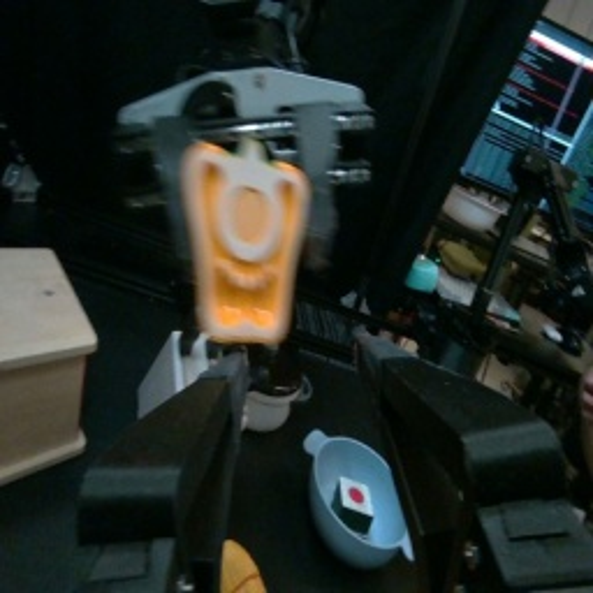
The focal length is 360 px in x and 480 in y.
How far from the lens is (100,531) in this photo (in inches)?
2.69

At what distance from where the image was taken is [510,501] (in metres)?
0.072

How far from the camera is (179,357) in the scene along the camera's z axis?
32.2 centimetres

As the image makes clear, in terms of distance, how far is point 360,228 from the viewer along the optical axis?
835 mm
